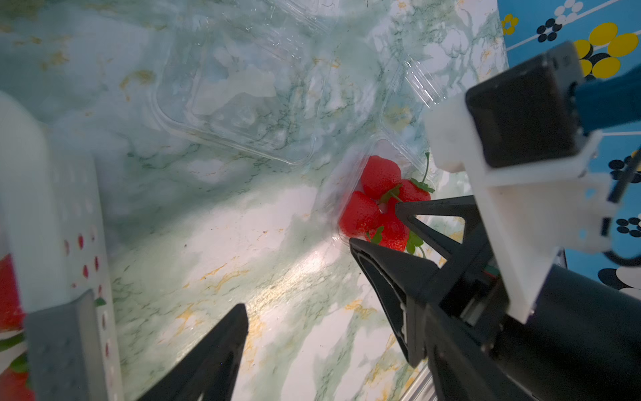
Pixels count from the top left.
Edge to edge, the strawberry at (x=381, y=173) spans 3 cm.
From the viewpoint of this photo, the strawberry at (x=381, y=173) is 21 cm away.
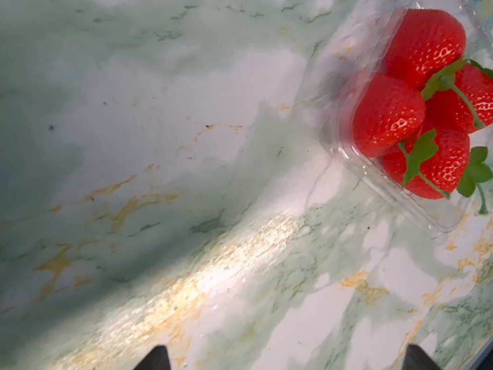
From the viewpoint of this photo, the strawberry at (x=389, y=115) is 15 cm away.
